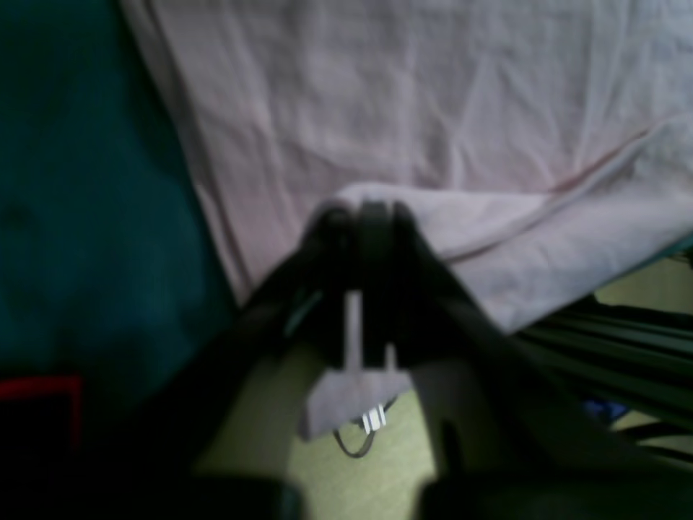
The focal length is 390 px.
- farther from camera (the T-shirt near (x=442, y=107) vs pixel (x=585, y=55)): pixel (x=585, y=55)
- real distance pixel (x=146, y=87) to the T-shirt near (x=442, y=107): 124 millimeters
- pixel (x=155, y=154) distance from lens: 140 millimeters
